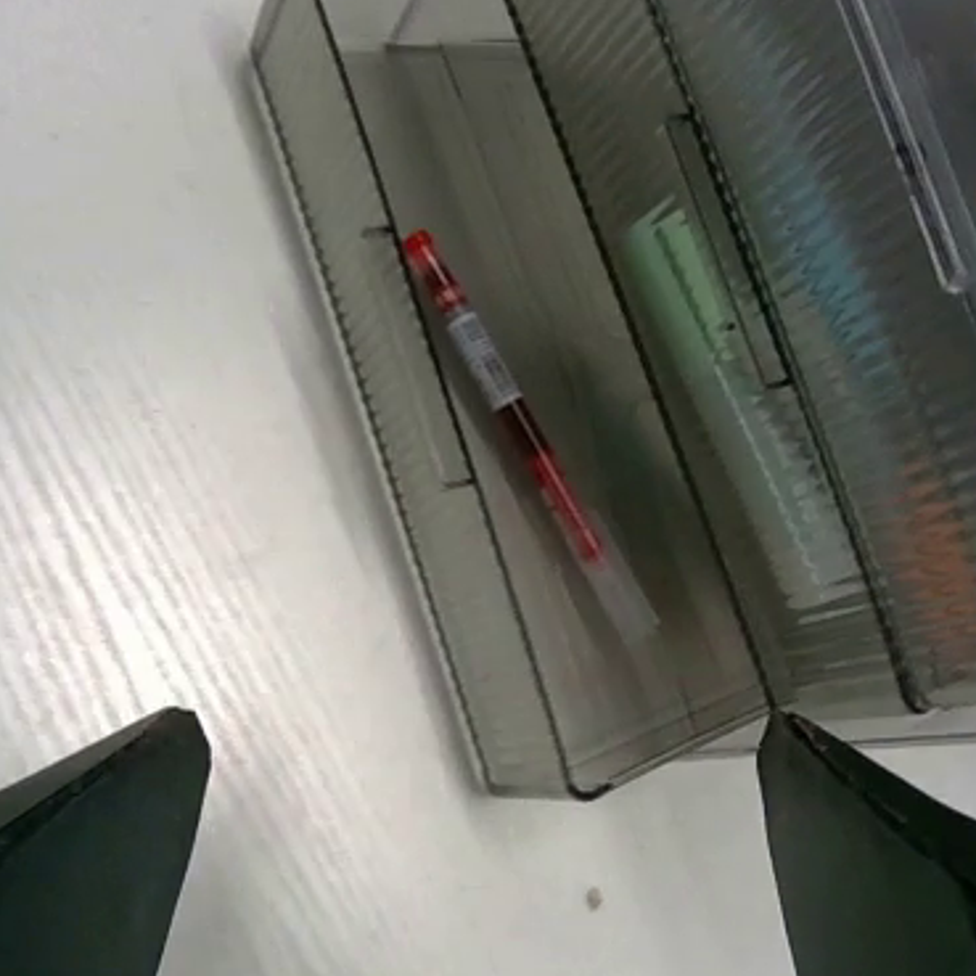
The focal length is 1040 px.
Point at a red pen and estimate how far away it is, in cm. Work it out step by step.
Location: (614, 583)
Edge pixels: (410, 239), (644, 635)
Apparent span = √((644 − 410)² + (635 − 239)²) = 460 px
Real span ≈ 14.4 cm
Depth = focal length × real span ÷ apparent span = 1040 × 14.4 ÷ 460 = 32.6 cm
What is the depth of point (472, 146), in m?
0.340
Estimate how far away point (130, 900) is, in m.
0.124
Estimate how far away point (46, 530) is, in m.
0.265
